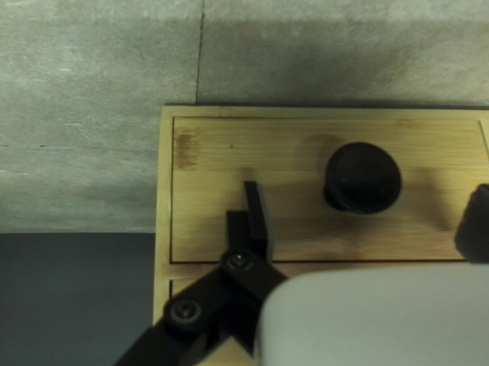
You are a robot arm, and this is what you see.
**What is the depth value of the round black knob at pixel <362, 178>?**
Its depth is about 0.151m.

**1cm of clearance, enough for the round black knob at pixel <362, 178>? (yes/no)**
No.

